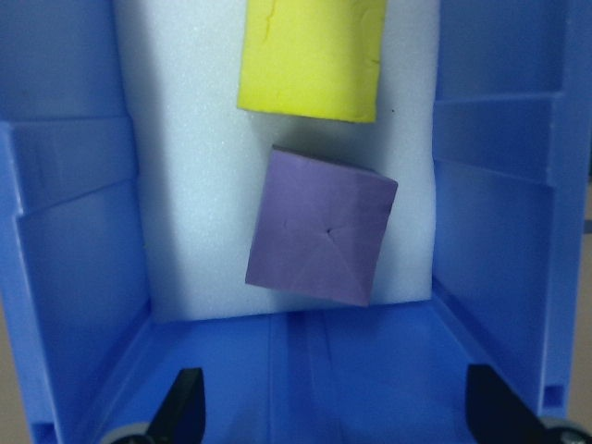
Question: distance from camera to point <280, 187> (centimeters)? Tell me briefly.
Answer: Point <280, 187> has a depth from the camera of 18.8 centimetres.

Question: distance from camera to point <50, 204> (centimeters)? Tell me briefly.
Answer: Point <50, 204> has a depth from the camera of 15.9 centimetres.

Question: distance from camera to point <266, 327> (centimeters)? Tell me briefly.
Answer: Point <266, 327> has a depth from the camera of 25.8 centimetres.

Question: distance from camera to point <170, 209> (centimeters)? Tell me briefly.
Answer: Point <170, 209> has a depth from the camera of 24.6 centimetres.

Question: distance from camera to point <351, 253> (centimeters)? Tell me briefly.
Answer: Point <351, 253> has a depth from the camera of 19.5 centimetres.

Question: distance from camera to point <14, 81> (centimeters)? Tell me briefly.
Answer: Point <14, 81> has a depth from the camera of 14.3 centimetres.

Question: Along the viewing direction, how far away is point <41, 409> (centimeters)? Tell me briefly.
Answer: Point <41, 409> sits 15.4 centimetres from the camera.

